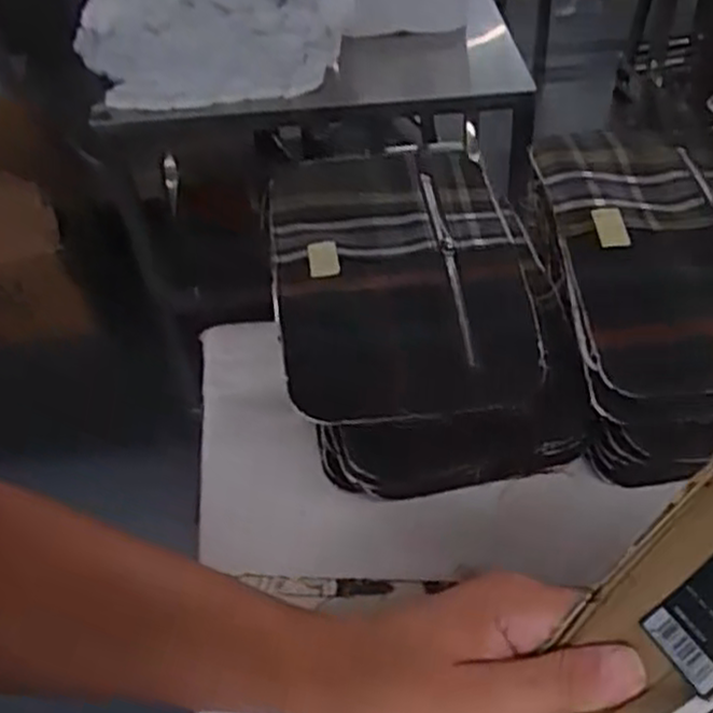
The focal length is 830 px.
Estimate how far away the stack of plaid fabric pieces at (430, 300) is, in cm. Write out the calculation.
Opposite edges: (390, 151), (457, 489)
True span: about 19.5 cm
Span in pixels = sqrt((457 - 390)^2 + (489 - 151)^2) = 345 px
Depth = focal length * true span / span in pixels = 830 * 19.5 / 345 = 46.9 cm
